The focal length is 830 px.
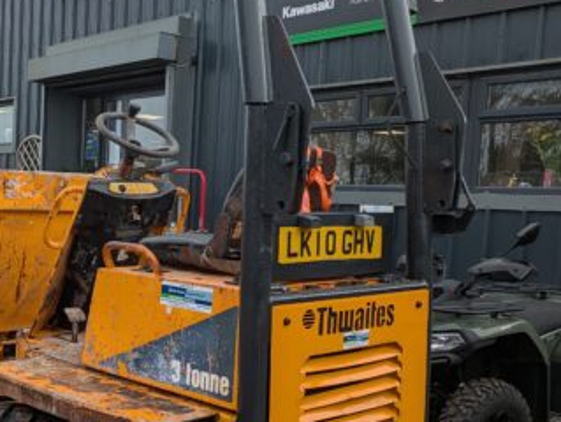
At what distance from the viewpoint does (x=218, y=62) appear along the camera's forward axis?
372 inches

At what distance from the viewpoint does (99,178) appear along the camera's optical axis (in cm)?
388

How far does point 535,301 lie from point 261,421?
378 cm

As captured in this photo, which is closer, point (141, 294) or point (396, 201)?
point (141, 294)

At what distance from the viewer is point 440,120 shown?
325cm

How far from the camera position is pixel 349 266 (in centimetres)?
296

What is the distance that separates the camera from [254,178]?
244 centimetres

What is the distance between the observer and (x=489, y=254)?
24.4 feet

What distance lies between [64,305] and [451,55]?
4.84 meters

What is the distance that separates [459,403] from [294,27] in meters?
5.04

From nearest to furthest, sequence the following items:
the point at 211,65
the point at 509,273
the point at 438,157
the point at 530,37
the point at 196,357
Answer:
1. the point at 196,357
2. the point at 438,157
3. the point at 509,273
4. the point at 530,37
5. the point at 211,65

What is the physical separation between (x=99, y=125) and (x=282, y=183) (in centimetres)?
140

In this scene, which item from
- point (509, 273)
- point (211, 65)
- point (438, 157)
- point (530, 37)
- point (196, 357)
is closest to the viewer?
point (196, 357)

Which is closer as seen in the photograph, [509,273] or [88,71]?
[509,273]

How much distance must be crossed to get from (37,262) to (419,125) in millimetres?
1782

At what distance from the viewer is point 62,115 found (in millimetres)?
12024

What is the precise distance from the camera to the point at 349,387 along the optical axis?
9.29ft

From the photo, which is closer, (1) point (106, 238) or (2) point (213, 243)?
(2) point (213, 243)

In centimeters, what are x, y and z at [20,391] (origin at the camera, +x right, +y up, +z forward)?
(-94, -65, 286)

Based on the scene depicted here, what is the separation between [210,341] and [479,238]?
17.4 feet

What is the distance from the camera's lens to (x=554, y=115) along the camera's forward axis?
7.04 m

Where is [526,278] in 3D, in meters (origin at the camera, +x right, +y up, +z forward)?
(1.76, -0.50, 6.23)

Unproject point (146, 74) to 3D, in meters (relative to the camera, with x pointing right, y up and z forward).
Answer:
(-1.72, 1.75, 10.58)
